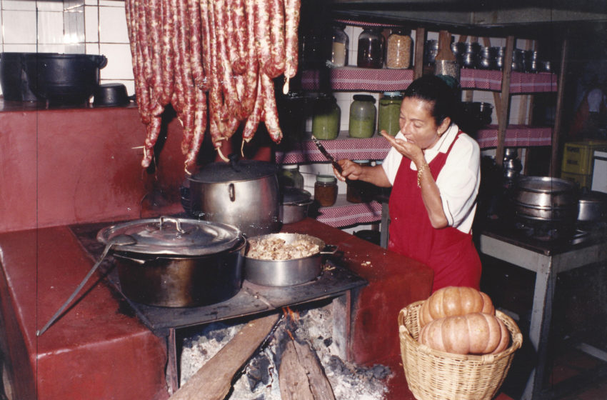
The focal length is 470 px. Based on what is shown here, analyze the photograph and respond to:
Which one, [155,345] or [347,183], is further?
[347,183]

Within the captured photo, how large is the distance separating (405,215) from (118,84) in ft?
6.84

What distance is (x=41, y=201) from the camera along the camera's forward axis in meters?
2.87

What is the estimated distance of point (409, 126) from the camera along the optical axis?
8.70 feet

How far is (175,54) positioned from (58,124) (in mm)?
1037

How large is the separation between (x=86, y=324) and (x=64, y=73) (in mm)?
1755

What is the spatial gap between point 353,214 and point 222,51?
9.70ft

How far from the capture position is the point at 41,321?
1764 millimetres

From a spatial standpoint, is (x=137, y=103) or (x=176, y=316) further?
(x=137, y=103)

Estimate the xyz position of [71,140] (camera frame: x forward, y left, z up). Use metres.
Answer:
(2.89, 1.43, 0.37)

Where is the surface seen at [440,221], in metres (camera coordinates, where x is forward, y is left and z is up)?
(2.56, -0.75, -0.12)

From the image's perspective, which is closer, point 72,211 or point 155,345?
point 155,345

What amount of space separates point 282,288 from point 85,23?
2.62 metres

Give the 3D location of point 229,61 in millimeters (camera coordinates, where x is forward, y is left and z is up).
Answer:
(1978, 312, 584)

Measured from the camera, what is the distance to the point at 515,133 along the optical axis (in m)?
5.68

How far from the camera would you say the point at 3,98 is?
3.41 metres

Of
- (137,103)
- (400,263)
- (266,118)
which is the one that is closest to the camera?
(266,118)

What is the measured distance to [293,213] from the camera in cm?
301

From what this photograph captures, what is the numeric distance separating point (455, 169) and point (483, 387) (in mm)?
1231

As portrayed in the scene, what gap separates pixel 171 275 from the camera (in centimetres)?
173

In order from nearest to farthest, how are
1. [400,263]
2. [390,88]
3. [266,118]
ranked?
[266,118] < [400,263] < [390,88]

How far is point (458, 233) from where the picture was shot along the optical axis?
9.00ft

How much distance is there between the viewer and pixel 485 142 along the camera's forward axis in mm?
5395
